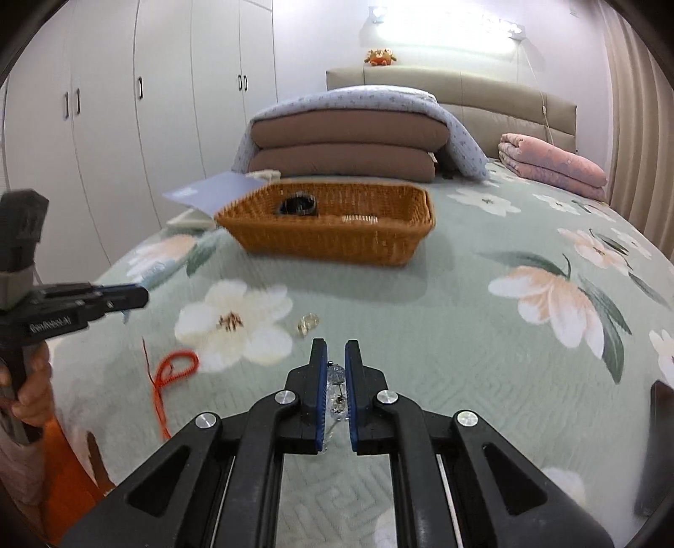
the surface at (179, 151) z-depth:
43.0 inches.
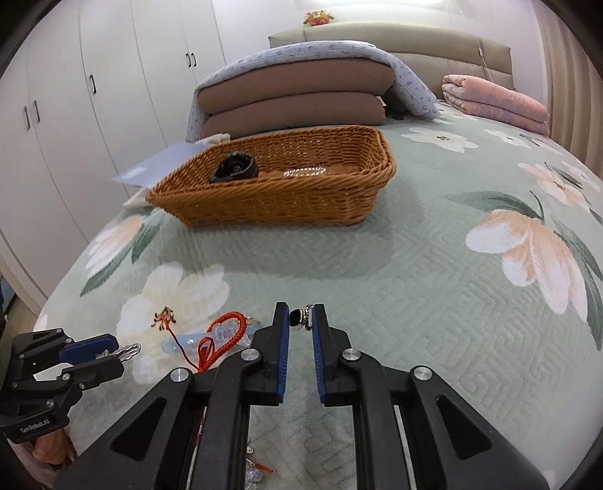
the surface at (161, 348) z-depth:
6.0 inches.
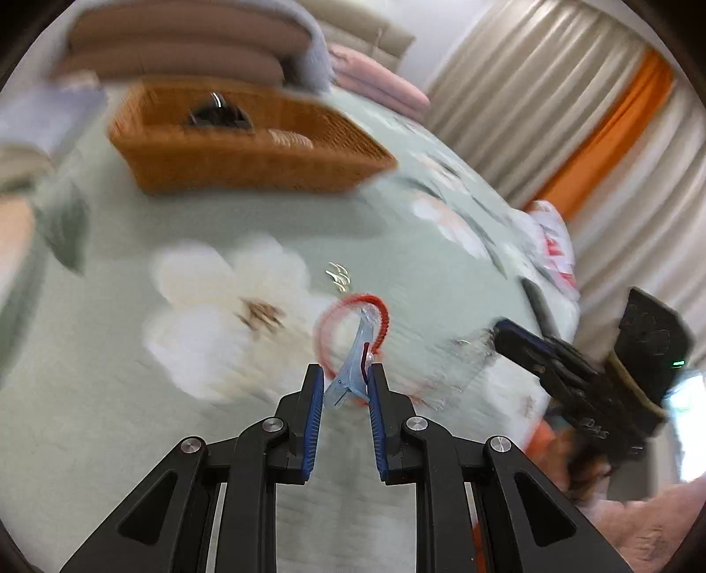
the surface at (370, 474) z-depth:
5.3 inches.
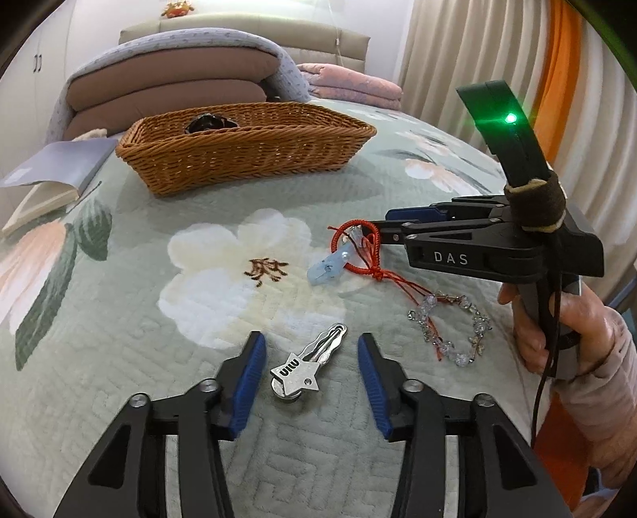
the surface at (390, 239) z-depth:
7.1 inches.
